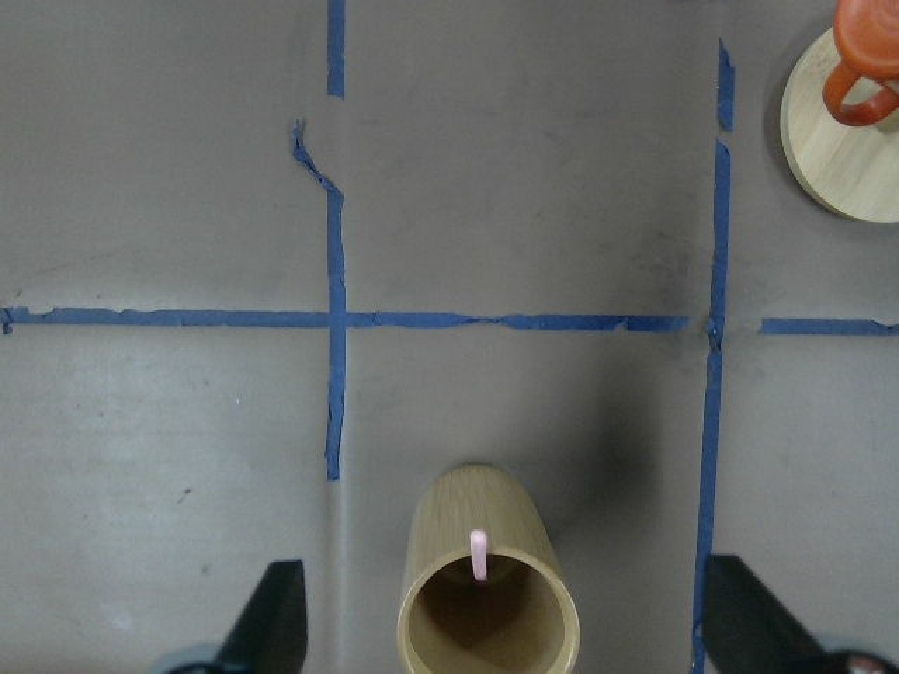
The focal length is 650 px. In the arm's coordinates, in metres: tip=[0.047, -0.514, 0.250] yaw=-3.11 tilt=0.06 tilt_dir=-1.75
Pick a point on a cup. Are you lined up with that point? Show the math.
Cup: pixel (865, 24)
Where the gripper would land: (468, 417)
Error right in the picture ≈ 0.159 m
Error up in the picture ≈ 0.179 m
Picture right, in the arm's axes = (cos(yaw), sin(yaw)) = (cos(-3.11), sin(-3.11)) = (-1.000, -0.032)
Picture up, in the arm's axes = (-sin(yaw), cos(yaw)) = (0.032, -1.000)
Move = error right · picture right + error up · picture up = 0.159 · (-1.000, -0.032) + 0.179 · (0.032, -1.000) = (-0.153, -0.184) m
Target = tip + move = (0.047, -0.514) + (-0.153, -0.184) = (-0.106, -0.698) m
Distance to move = √((-0.153)² + (-0.184)²) = 0.239 m
Lined up (within 0.02 m)? 0.239 ≥ 0.02, so no
